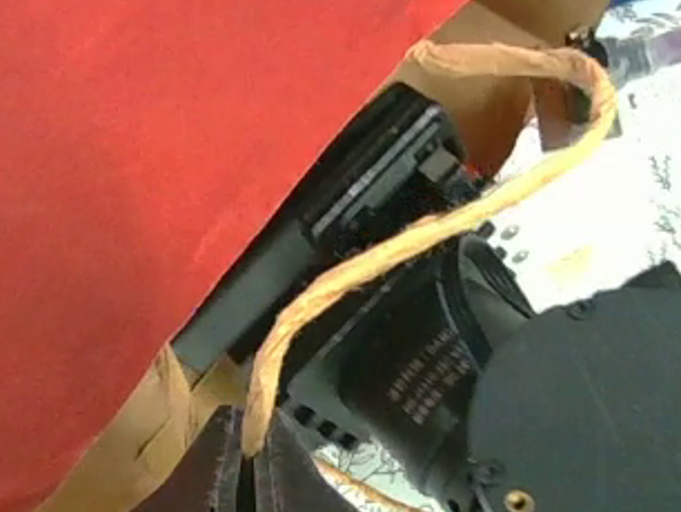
pixel [510, 439] distance to camera: 154 mm.
camera-to-pixel [553, 444] distance: 152 mm.
pixel [648, 384] to pixel [443, 464] dist: 88 mm.
pixel [521, 272] rearward offset from pixel [648, 384]: 224 mm.
nearer of pixel [588, 343] and pixel [248, 432]: Pixel [248, 432].
lens-to-pixel [443, 464] distance: 230 mm.
